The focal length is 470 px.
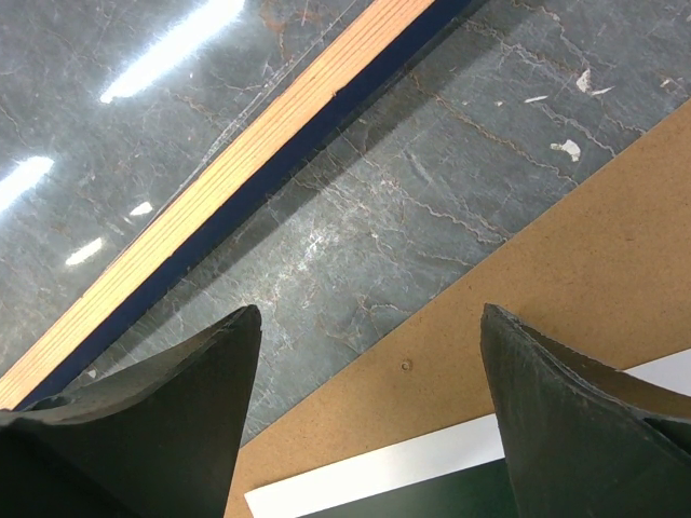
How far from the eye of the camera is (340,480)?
184 mm

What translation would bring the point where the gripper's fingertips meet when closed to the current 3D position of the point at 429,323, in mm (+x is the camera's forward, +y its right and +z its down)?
(25, 24, 7)

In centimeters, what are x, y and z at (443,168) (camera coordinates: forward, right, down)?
(17.9, 3.8, -3.5)

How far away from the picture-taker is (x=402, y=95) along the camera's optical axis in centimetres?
18.5

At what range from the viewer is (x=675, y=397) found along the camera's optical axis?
0.073 metres

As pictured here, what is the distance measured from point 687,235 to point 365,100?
0.126 metres

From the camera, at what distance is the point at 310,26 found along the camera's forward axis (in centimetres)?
19.9

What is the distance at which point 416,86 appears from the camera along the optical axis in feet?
0.602

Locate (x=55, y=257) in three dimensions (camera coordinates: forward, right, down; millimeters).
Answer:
(240, -144, -1)

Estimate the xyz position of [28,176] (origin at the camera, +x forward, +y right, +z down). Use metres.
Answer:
(0.247, -0.162, -0.042)

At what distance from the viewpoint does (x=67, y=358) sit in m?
0.206

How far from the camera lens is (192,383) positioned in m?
0.096

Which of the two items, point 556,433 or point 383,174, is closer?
point 556,433

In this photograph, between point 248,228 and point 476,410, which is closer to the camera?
point 476,410

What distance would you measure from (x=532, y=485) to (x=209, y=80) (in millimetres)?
202

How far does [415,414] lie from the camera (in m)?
0.175

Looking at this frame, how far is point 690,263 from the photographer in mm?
147

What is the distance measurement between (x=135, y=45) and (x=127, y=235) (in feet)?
0.300

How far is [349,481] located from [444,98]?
0.507 feet

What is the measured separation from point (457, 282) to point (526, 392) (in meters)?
0.073

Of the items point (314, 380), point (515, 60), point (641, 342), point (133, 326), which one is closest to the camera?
point (641, 342)

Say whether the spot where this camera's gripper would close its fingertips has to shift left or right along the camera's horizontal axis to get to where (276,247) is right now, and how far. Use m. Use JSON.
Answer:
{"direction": "left", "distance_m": 0.036}

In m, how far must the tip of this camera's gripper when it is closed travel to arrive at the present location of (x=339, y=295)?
0.043

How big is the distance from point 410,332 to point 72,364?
0.154 metres

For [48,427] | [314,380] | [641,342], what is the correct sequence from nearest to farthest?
[48,427]
[641,342]
[314,380]

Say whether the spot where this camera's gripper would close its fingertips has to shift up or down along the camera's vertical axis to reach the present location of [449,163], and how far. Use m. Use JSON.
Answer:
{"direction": "up", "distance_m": 0.055}

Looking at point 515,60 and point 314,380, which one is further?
point 314,380
